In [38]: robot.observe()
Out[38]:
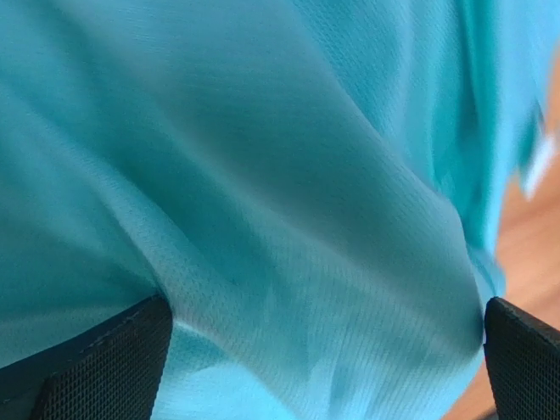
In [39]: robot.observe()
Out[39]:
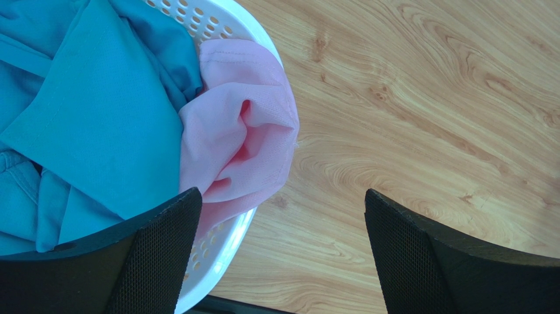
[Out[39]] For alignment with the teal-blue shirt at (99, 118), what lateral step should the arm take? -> left: 12.1 cm
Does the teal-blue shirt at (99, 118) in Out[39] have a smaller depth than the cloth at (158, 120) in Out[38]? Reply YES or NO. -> NO
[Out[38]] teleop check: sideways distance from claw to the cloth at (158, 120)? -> left: 3.7 cm
